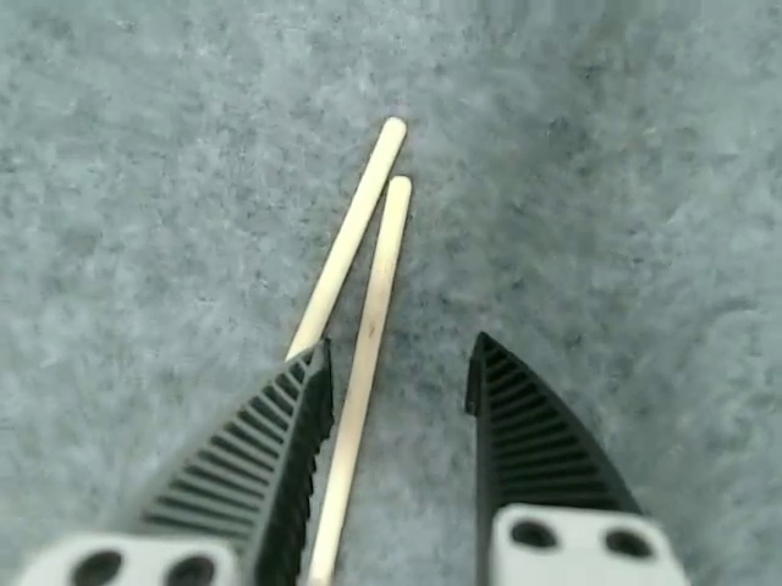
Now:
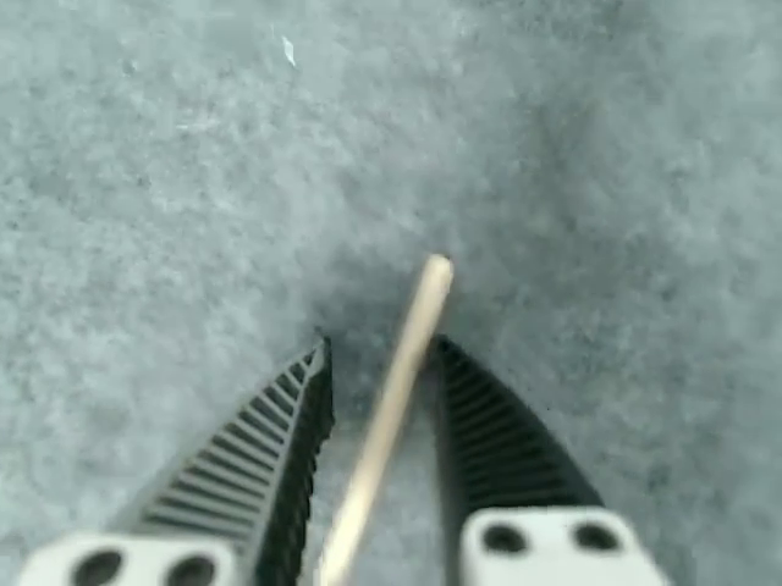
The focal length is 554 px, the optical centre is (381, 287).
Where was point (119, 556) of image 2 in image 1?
on the gripper
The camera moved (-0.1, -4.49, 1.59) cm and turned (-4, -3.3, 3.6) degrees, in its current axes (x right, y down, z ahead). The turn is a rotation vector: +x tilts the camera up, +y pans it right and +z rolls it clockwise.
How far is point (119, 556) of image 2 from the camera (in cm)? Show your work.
Same point in image 1: it moves with the camera, so can't triangulate
Depth ~ 7.0 cm
